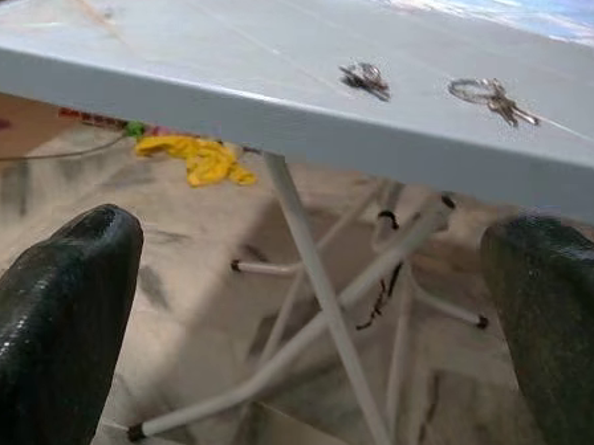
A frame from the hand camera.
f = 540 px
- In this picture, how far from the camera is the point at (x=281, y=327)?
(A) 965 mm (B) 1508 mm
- A
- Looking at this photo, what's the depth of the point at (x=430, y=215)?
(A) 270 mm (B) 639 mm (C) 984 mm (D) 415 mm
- B
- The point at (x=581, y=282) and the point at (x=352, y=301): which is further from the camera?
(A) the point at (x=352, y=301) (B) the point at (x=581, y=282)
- A
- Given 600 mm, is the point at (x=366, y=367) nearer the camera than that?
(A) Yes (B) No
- B
